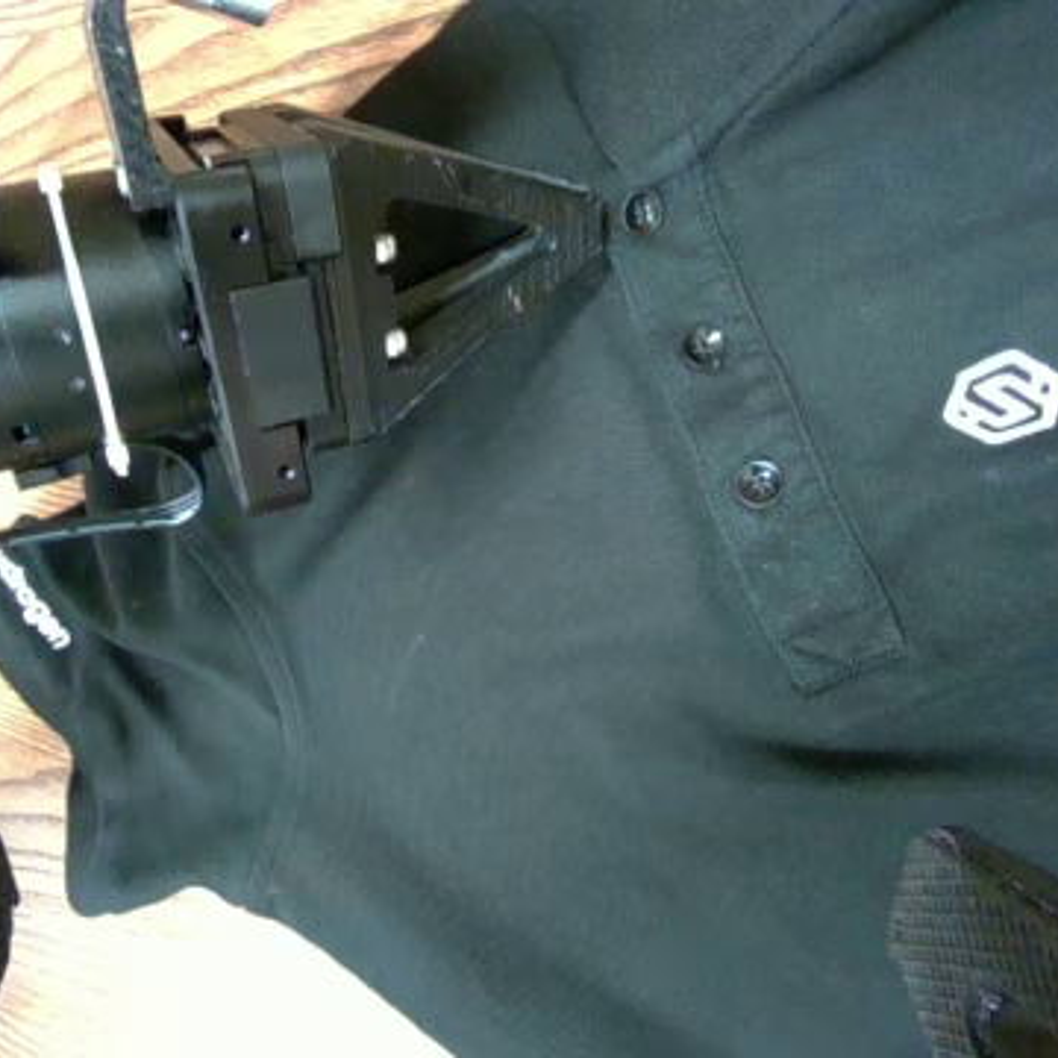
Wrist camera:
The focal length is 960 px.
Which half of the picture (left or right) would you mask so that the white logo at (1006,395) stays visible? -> Left.
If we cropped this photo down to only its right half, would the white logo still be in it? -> Yes.
